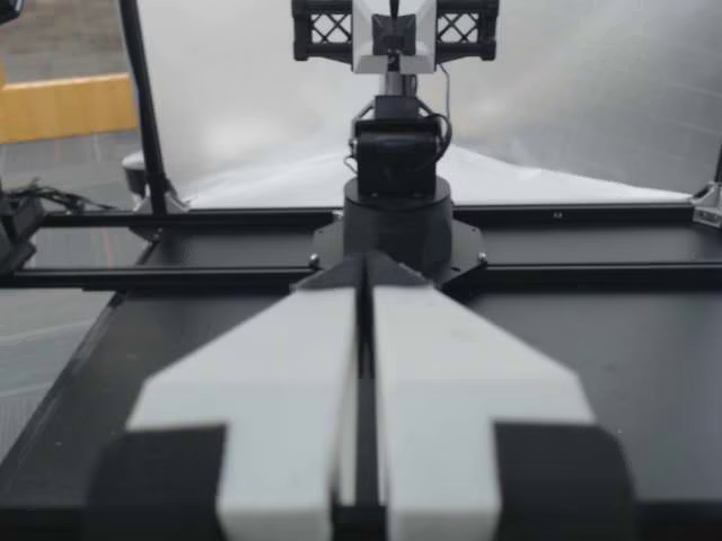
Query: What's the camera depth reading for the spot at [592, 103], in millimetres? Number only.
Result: 1229
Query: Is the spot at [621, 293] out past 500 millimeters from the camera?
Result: Yep
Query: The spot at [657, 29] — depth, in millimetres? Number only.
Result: 1132
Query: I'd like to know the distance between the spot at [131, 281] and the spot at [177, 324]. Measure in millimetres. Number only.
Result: 124
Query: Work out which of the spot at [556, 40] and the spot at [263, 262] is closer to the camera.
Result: spot at [263, 262]
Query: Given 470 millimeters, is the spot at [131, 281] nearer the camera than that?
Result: Nope
